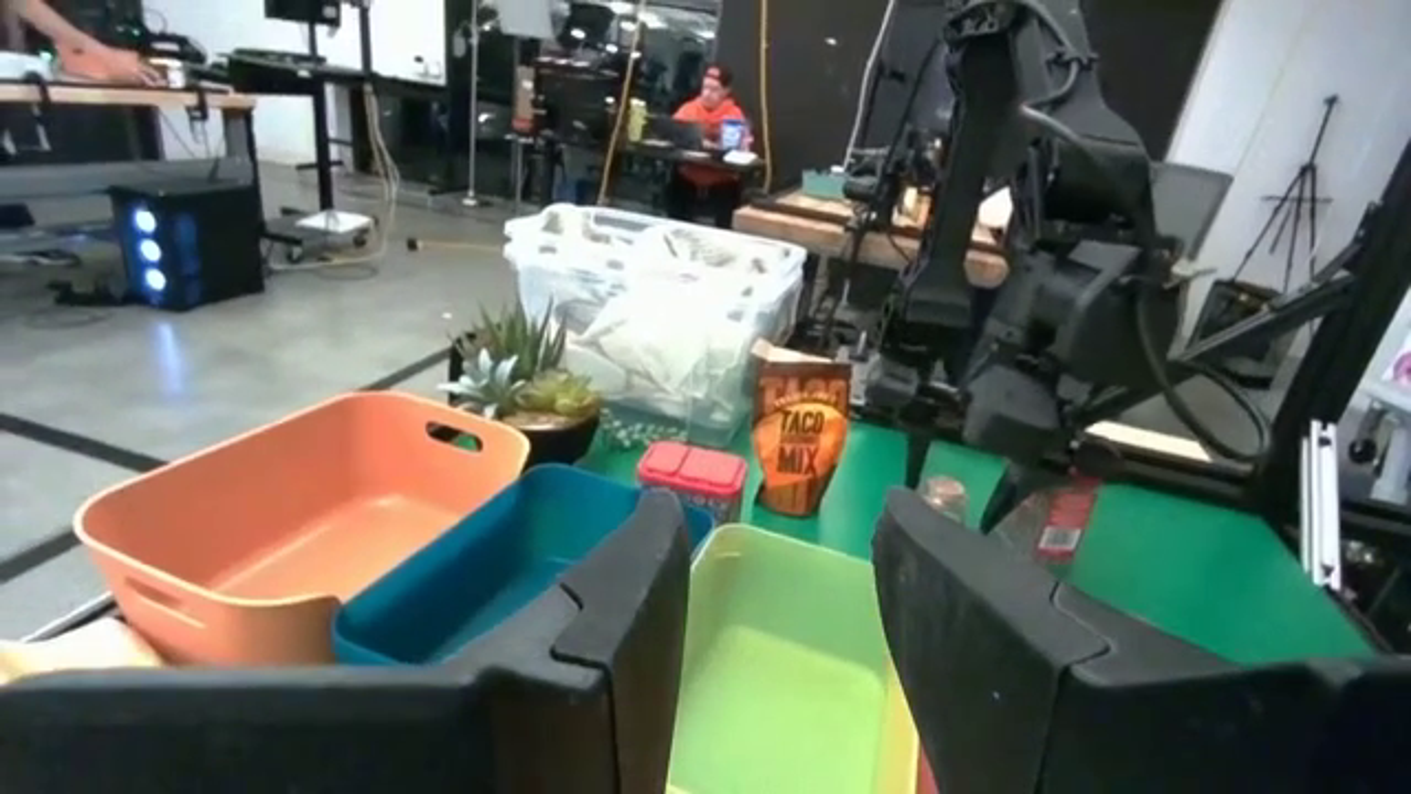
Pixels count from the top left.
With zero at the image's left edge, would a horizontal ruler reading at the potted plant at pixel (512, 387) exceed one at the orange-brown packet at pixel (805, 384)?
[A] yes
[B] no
[B]
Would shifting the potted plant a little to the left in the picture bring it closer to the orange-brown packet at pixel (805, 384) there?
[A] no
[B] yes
[A]
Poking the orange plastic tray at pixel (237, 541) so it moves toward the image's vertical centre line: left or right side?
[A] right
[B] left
[B]
